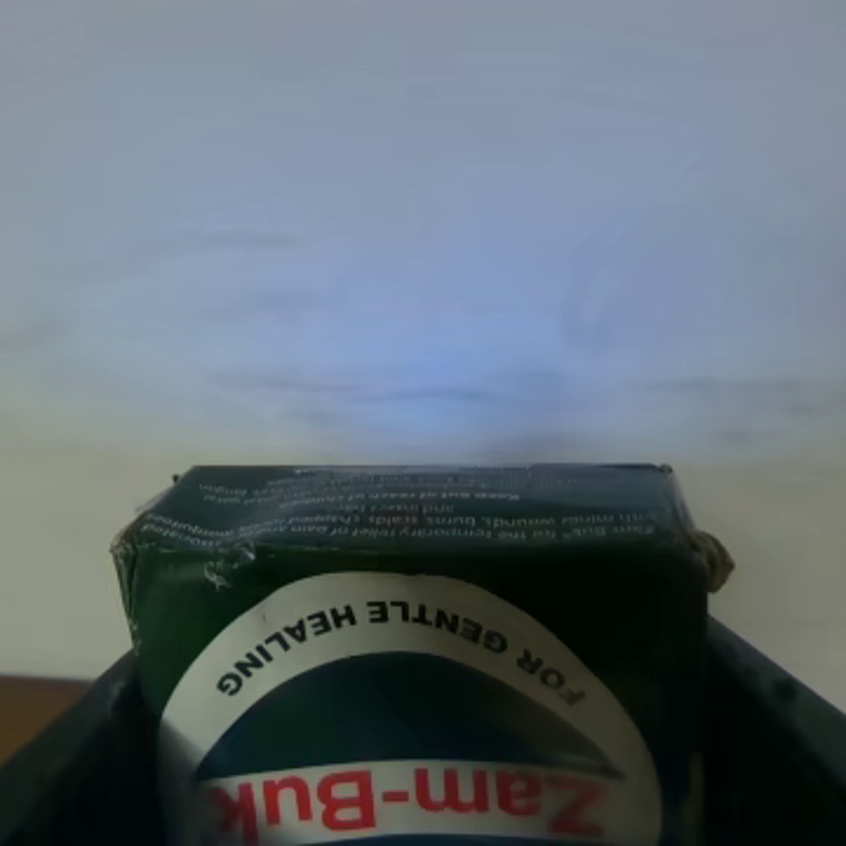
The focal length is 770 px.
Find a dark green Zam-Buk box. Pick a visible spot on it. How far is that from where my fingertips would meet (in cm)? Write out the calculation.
Where the fingertips would meet: pixel (398, 699), depth ~ 9.5 cm
Dark green Zam-Buk box: pixel (419, 626), depth ~ 7.4 cm
Forward = object depth - fingertip depth = 7.4 - 9.5 = -2.1 cm
Right of the fingertips ~ 0.2 cm
Down from the fingertips ~ -1.5 cm
Total distance = sqrt(forward**2 + right**2 + down**2) = sqrt((-2.1)**2 + 0.2**2 + (-1.5)**2) = 2.6 cm
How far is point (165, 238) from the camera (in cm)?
18.0
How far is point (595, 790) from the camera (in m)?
0.076
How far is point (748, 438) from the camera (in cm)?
20.2
